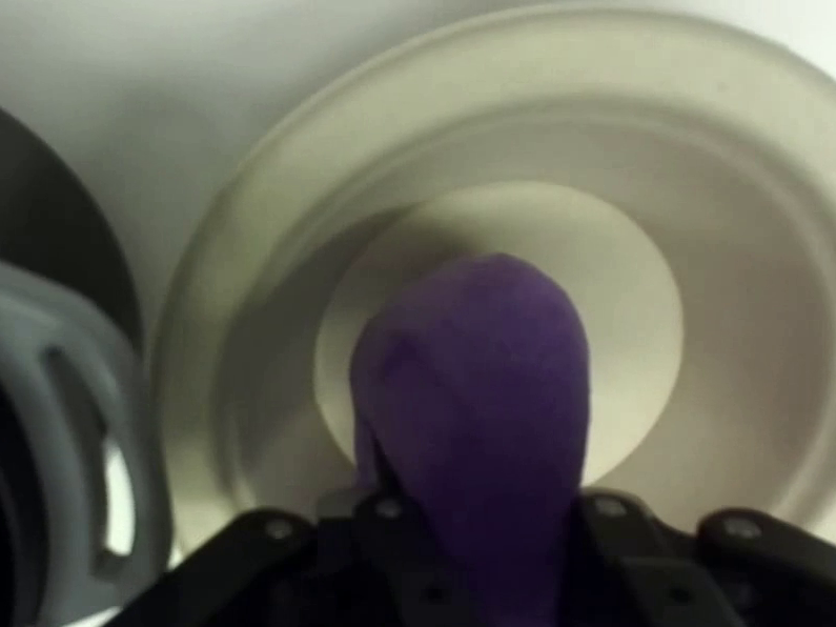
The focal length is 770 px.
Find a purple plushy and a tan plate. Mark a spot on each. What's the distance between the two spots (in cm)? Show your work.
Purple plushy: at (474, 369), depth ≈ 13.3 cm
Tan plate: at (553, 57), depth ≈ 13.9 cm
Difference in the image plane ≈ 5.9 cm
Depth difference = 13.9 − 13.3 = 0.6 cm
Straight-line distance = √(difference in the image plane² + depth difference²) = √(5.9² + 0.6²) = 5.9 cm
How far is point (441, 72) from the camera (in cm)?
14.1
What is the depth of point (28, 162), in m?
0.150
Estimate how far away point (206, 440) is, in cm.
16.7
